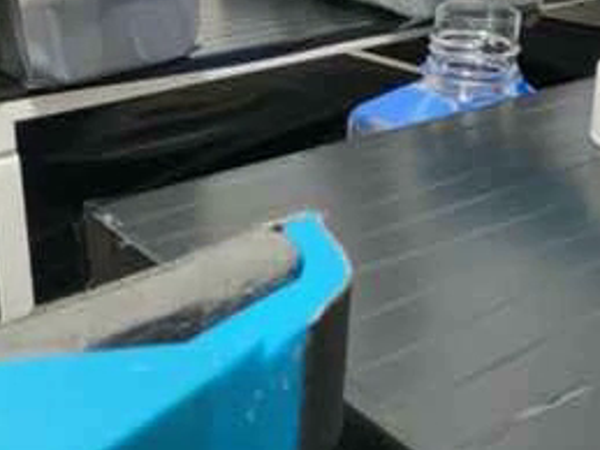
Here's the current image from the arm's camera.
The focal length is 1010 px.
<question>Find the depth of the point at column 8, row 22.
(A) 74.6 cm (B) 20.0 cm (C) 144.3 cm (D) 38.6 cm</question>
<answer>(D)</answer>
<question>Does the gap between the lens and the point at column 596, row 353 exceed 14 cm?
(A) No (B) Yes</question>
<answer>(B)</answer>
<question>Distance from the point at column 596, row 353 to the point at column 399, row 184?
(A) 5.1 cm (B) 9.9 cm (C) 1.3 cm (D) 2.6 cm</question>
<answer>(B)</answer>
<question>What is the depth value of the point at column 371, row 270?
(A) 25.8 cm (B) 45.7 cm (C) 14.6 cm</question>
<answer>(A)</answer>
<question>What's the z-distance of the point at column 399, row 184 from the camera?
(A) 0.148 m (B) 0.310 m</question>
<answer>(B)</answer>
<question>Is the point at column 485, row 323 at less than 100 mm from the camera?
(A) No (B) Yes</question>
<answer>(A)</answer>
